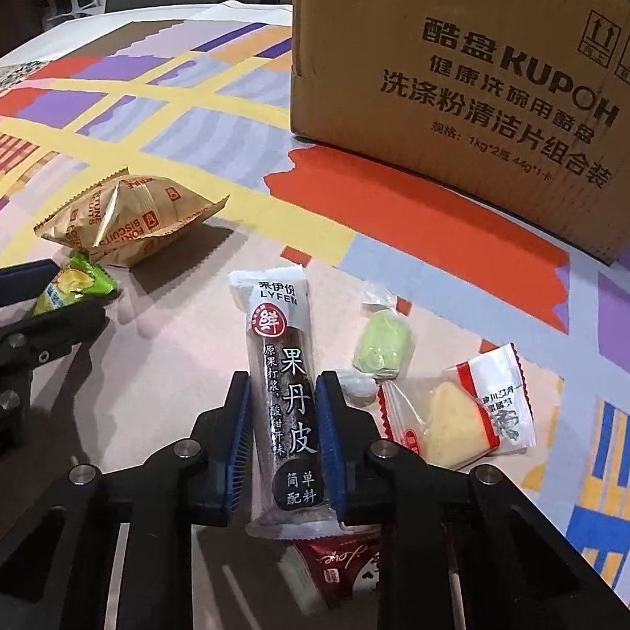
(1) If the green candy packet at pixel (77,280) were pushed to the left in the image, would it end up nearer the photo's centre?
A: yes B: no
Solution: B
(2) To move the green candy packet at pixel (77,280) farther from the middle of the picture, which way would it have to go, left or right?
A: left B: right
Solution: A
